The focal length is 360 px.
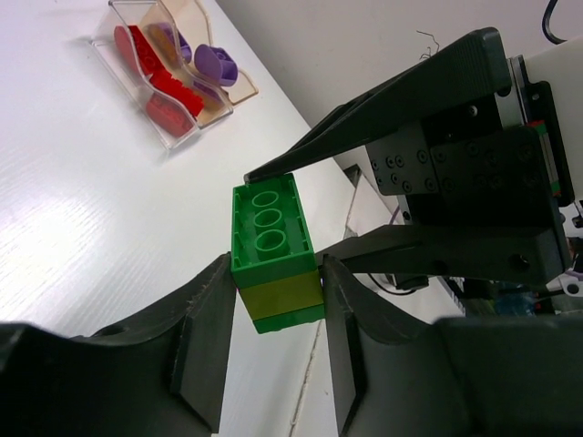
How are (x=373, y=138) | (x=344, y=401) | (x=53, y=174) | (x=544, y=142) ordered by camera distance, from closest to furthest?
(x=344, y=401), (x=544, y=142), (x=373, y=138), (x=53, y=174)

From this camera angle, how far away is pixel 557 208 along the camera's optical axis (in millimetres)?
136

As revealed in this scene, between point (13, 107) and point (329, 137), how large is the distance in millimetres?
325

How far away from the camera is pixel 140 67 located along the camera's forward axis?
40.0 cm

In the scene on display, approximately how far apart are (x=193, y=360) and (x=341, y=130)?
0.387 ft

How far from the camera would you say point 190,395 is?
7.6cm

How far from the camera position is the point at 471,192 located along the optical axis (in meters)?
0.163

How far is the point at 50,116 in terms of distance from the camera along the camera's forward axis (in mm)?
347

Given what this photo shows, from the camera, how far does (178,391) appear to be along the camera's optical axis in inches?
2.68

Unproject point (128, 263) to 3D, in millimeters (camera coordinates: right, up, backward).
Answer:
(-165, -45, -354)

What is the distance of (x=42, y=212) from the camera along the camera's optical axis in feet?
1.021

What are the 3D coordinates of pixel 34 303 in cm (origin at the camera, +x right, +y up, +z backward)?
(-21.0, -6.8, -28.4)

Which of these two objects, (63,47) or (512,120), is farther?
(63,47)

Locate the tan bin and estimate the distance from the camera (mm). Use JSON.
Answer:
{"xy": [196, 15], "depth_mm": 499}

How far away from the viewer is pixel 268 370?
1.444 feet

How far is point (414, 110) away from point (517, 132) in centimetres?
3.9

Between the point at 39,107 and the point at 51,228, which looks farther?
the point at 39,107

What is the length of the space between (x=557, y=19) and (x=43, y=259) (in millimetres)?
766

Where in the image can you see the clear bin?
(128, 90)
